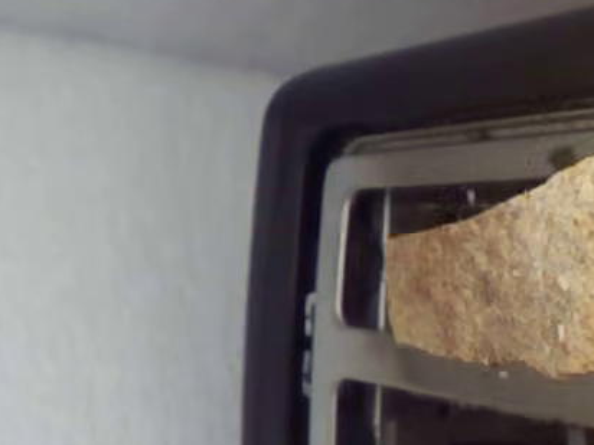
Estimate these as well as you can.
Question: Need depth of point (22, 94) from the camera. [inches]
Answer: That's 22 in.

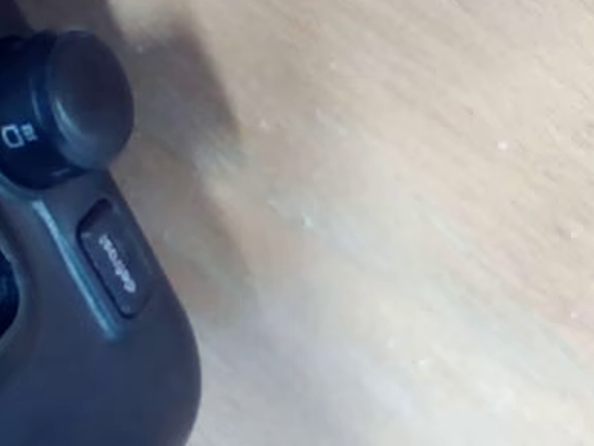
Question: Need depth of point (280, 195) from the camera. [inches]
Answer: That's 13 in.

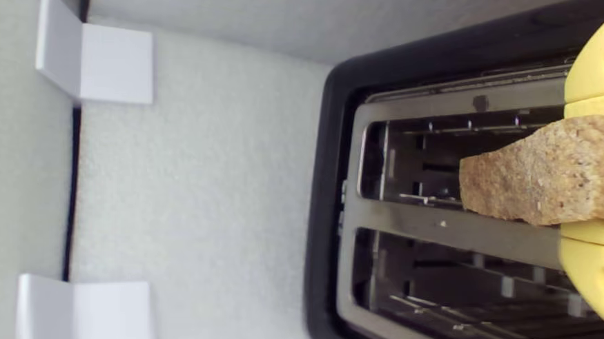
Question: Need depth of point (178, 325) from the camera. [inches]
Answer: That's 17 in.

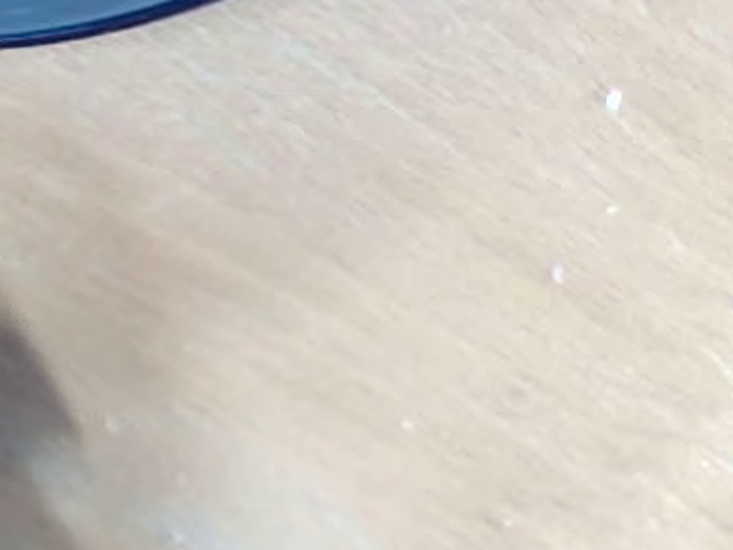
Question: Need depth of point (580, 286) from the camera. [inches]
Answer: That's 11 in.

